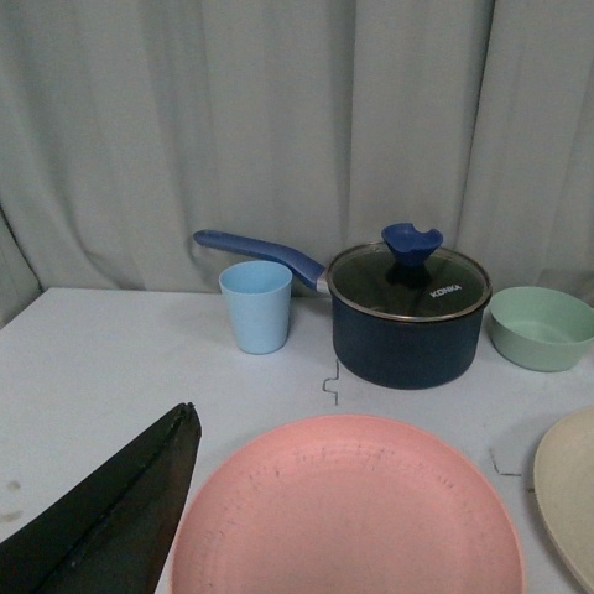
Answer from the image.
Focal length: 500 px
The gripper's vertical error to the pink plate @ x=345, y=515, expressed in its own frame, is 256 mm down.
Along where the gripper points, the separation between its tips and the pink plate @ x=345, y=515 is 166 mm.
